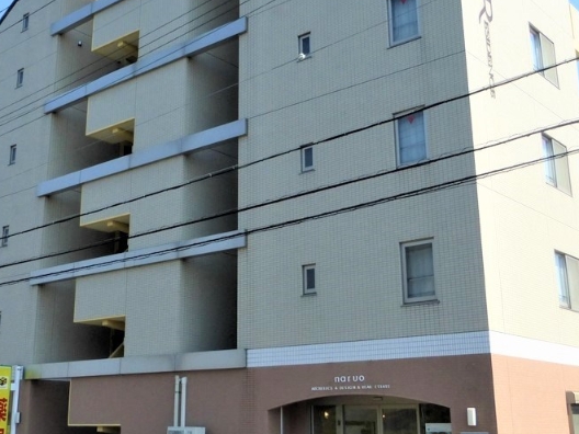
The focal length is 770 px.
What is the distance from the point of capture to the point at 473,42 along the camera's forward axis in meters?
18.4

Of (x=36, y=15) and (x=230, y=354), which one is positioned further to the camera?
(x=36, y=15)

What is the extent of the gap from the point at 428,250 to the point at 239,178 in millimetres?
6238

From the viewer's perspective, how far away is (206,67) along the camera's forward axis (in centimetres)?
2481

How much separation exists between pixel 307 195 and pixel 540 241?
234 inches

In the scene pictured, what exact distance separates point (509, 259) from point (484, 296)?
182cm

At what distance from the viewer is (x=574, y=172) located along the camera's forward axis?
22781 mm

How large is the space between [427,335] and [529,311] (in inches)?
114

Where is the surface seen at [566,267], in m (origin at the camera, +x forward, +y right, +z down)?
(21.23, 7.42, 1.34)

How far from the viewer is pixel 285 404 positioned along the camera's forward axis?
761 inches

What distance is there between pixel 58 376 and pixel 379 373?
1229 cm

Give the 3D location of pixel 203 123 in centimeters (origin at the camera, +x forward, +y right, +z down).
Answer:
(2434, -277, -302)

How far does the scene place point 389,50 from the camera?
1929cm

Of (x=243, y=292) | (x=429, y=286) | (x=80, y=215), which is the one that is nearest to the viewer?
(x=429, y=286)

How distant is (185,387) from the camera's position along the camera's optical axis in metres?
21.2

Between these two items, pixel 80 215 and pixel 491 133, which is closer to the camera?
pixel 491 133

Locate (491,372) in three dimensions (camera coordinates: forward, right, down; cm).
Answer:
(1614, 411, 315)

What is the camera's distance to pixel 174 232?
23076 mm

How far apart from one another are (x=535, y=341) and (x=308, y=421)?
233 inches

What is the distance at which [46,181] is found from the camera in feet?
91.5

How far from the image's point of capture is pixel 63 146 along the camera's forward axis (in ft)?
95.6

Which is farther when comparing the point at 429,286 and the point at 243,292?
the point at 243,292

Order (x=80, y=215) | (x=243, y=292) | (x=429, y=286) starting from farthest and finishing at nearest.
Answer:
(x=80, y=215)
(x=243, y=292)
(x=429, y=286)
